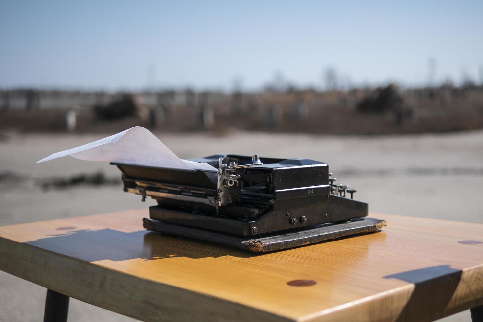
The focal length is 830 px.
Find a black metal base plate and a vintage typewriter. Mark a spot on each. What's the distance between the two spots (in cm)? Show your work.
Black metal base plate: pixel (270, 238), depth ~ 128.8 cm
Vintage typewriter: pixel (249, 202), depth ~ 132.6 cm
Offset in the image plane ~ 6.1 cm
Depth offset = 132.6 - 128.8 = 3.8 cm
Total distance = sqrt(offset in the image plane**2 + depth offset**2) = sqrt(6.1**2 + 3.8**2) = 7.2 cm
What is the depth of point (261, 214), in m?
1.290
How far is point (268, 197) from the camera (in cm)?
129.7
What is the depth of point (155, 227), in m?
1.445
